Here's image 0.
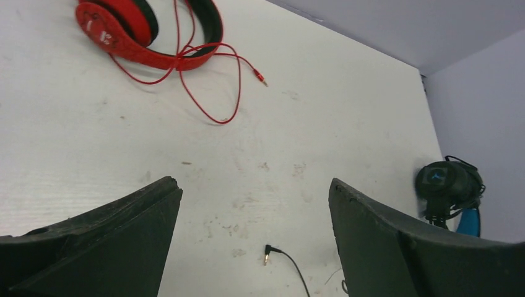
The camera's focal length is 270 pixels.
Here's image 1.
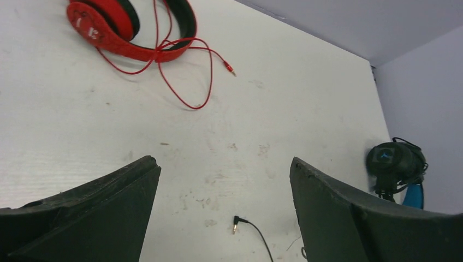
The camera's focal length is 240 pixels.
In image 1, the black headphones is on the right.
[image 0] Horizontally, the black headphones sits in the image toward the right.
